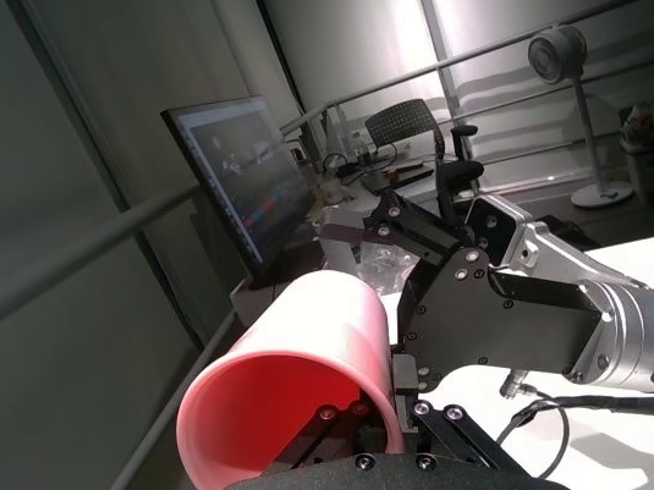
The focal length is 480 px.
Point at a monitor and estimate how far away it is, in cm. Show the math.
Pixel: (236, 180)
Opposite edges: (210, 104), (287, 241)
Size in pixels = sqrt((287 - 210)^2 + (241 - 104)^2) = 157 px
Actual size ≈ 37.5 cm
Depth = focal length * actual size / size in pixels = 480 * 37.5 / 157 = 114.6 cm
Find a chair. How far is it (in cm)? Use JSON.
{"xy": [402, 130], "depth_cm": 288.3}
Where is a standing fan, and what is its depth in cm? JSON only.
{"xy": [559, 59], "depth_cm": 243.3}
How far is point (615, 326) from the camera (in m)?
0.234
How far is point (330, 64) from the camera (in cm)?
325.2
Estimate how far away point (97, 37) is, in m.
1.357
